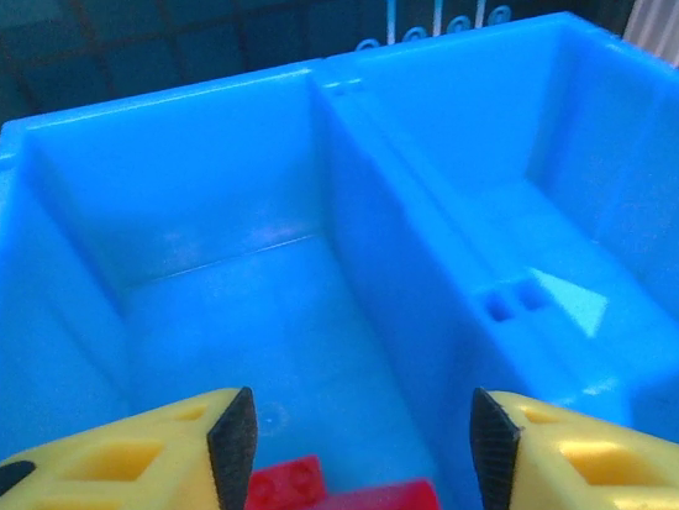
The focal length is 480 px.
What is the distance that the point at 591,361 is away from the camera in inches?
4.62

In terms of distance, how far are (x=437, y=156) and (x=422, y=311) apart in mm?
150

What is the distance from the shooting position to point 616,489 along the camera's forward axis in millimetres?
57

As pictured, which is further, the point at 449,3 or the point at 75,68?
the point at 449,3

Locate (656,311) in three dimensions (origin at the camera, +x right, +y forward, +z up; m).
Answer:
(0.168, 0.248, -0.030)

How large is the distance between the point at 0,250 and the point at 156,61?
0.140m

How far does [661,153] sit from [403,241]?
151mm

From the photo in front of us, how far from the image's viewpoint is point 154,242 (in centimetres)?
27.4

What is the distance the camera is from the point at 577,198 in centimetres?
28.9

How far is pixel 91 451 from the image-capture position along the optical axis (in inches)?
2.71

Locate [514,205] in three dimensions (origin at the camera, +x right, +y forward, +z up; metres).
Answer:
(0.118, 0.318, 0.033)

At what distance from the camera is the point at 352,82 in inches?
9.00

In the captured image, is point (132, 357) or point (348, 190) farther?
point (132, 357)

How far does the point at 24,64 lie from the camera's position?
235 mm

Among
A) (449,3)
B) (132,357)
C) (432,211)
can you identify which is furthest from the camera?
(449,3)

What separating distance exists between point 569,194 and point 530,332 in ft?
0.665

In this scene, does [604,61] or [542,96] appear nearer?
[604,61]

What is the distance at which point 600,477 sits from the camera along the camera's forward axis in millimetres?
71

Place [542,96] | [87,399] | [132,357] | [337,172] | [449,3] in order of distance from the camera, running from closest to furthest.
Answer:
1. [87,399]
2. [337,172]
3. [132,357]
4. [542,96]
5. [449,3]

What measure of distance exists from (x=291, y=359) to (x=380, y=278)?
0.072 m

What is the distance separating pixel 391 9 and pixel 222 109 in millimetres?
142

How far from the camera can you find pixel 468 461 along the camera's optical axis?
0.171m

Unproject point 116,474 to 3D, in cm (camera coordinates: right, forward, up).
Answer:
(-3.3, 7.3, -3.3)
